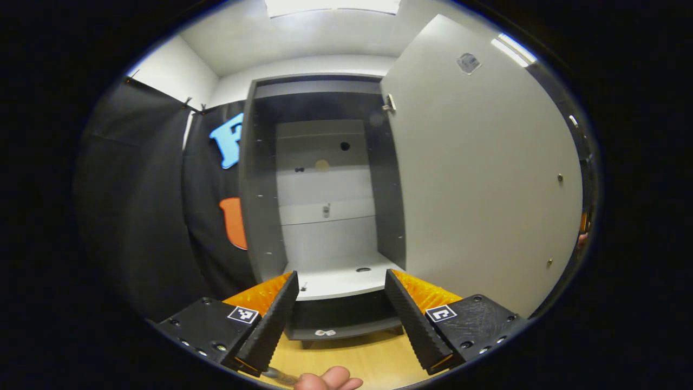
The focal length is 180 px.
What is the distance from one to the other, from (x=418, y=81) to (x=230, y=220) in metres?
0.885

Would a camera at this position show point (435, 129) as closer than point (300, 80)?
Yes

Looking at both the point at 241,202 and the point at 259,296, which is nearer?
the point at 259,296

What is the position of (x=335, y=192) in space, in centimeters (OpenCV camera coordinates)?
(-3.6, -2.1, 61.7)

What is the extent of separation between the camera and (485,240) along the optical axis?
0.549 ft

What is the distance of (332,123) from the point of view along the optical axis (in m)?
0.635

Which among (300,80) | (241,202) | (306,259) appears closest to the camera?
(241,202)

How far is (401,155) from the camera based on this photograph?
378mm

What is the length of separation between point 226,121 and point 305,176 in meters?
0.704

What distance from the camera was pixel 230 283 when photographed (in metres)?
0.633

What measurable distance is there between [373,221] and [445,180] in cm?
41.4

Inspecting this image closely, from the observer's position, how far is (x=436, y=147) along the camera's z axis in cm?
25.4

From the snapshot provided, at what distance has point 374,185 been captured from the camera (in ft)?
1.958

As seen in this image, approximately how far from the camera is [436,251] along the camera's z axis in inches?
10.83

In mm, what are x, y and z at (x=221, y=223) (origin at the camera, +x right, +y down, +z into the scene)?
(-589, 141, 663)

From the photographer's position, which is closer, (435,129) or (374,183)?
(435,129)

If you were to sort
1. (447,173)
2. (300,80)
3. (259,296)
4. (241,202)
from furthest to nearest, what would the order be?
(300,80) > (241,202) > (447,173) > (259,296)

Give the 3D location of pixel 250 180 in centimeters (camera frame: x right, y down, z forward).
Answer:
(-19.9, -4.1, 32.2)

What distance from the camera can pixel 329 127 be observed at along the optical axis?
0.632 metres

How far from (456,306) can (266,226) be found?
42.9 cm

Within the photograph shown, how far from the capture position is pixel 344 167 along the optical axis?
63.0cm

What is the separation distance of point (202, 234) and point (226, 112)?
80.0 centimetres

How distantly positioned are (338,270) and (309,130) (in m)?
0.576
